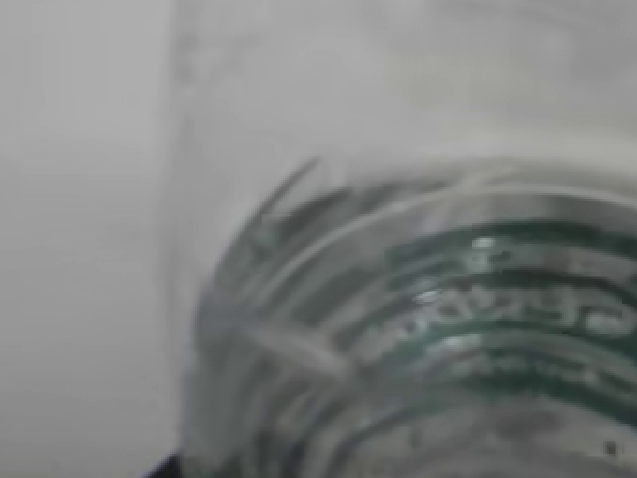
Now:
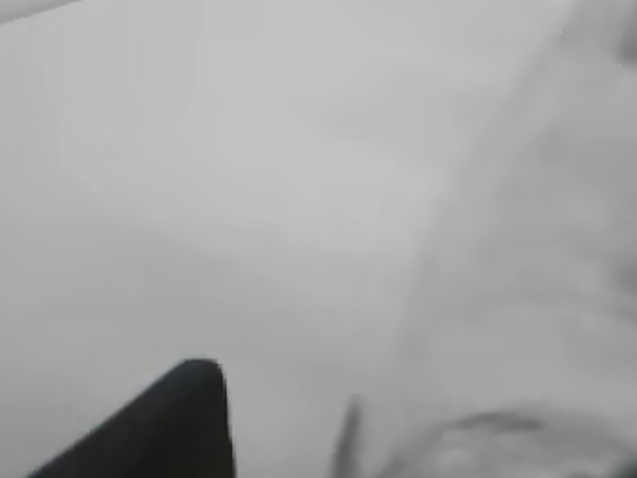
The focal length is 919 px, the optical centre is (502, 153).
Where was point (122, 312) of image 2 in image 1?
[78, 220]
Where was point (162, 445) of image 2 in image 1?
on the gripper
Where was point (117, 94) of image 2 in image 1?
[72, 27]
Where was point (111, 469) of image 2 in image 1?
on the gripper
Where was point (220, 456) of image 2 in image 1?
on the gripper
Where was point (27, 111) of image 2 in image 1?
out of view
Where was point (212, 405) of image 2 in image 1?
on the gripper
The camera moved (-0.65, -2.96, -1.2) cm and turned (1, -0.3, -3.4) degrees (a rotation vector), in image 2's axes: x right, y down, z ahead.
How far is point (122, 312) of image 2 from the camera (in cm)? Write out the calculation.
Match in image 1: (78, 220)
Lens distortion: small
Corrected for the turn = (78, 220) rotated by (-1, 0.3, 3.4) degrees = (80, 211)
Shift in y = 211 − 312 = -101 px
Pixels from centre = 211 − 153 = 58 px
Depth = (focal length × move down − pixels from centre × move ahead) ÷ shift = (919 × (-2.96) − 58 × (-1.2)) ÷ (-101) = (-2720.24 − (-69.6)) ÷ (-101) = -2650.64 ÷ (-101) = 26.2 cm
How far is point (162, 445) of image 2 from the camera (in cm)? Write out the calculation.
Match in image 1: it moves with the camera, so can't triangulate
Depth ≈ 9.8 cm
